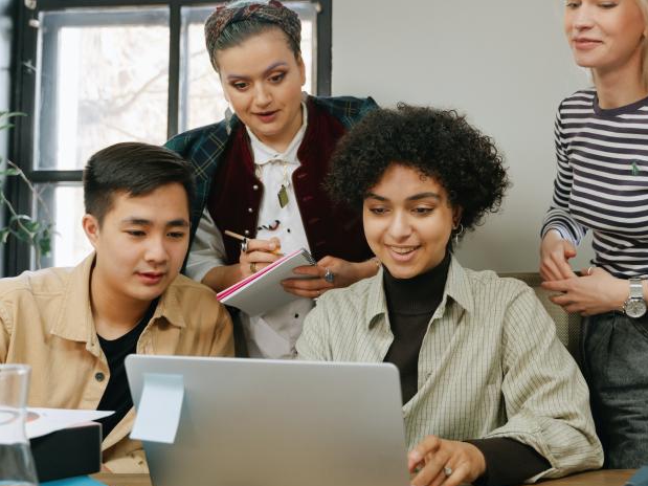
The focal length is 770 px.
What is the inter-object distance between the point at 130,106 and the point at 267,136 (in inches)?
32.7

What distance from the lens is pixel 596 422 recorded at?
62.8 inches

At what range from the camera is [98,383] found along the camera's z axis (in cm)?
158

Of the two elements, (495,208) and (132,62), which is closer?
(495,208)

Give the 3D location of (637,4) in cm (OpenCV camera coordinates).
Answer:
(62, -47, 150)

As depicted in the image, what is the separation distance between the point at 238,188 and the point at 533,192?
2.68 ft

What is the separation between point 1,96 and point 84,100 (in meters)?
0.25

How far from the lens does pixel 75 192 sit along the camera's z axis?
8.45ft

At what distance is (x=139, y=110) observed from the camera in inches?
99.7

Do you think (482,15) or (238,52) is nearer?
(238,52)

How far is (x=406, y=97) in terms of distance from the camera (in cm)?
213

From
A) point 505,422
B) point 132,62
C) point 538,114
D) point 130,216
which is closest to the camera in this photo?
point 505,422

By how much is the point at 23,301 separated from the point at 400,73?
1146mm

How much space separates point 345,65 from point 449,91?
0.99 feet

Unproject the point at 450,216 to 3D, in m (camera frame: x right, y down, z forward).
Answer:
(0.25, -0.05, 1.49)

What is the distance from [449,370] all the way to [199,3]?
1614mm

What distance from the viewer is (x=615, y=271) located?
1.60 metres

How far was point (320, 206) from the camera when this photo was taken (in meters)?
1.88

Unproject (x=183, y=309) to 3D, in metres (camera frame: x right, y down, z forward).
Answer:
(-0.30, 0.14, 1.69)

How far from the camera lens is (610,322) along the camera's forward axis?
1.56m

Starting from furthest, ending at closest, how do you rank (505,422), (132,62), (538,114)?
(132,62)
(538,114)
(505,422)

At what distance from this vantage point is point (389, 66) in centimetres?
214

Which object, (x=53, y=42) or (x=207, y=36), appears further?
(x=53, y=42)
